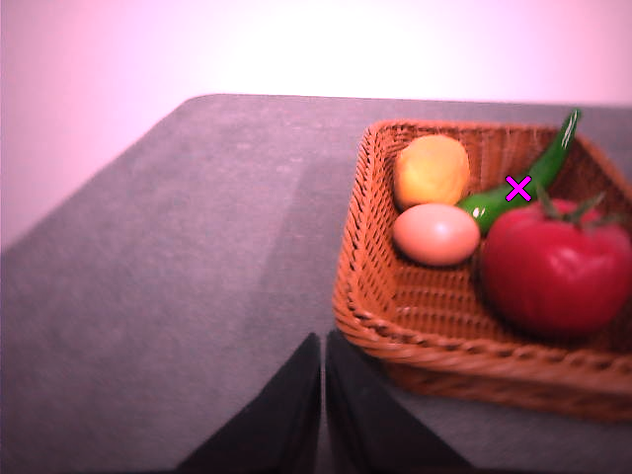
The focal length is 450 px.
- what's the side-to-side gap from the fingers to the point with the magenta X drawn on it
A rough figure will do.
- 6 in right
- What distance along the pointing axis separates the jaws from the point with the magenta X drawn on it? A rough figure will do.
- 10 in
